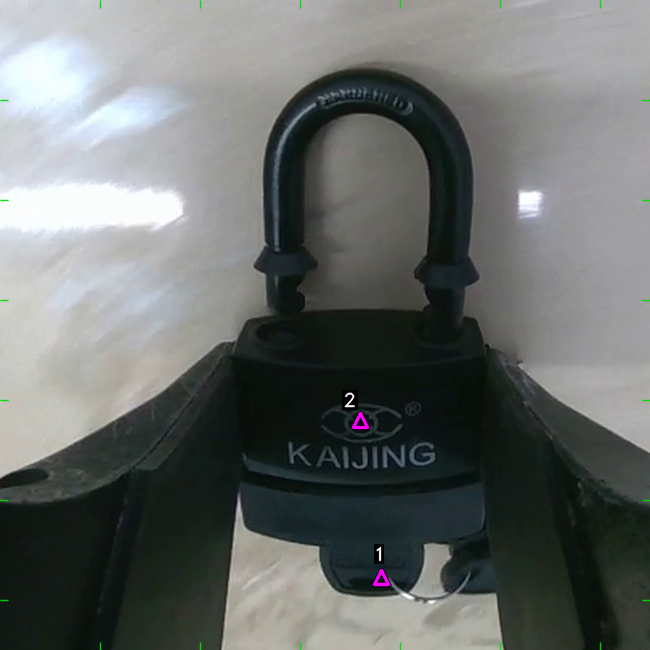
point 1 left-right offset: 4 millimetres to the right
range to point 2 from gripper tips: 23 millimetres
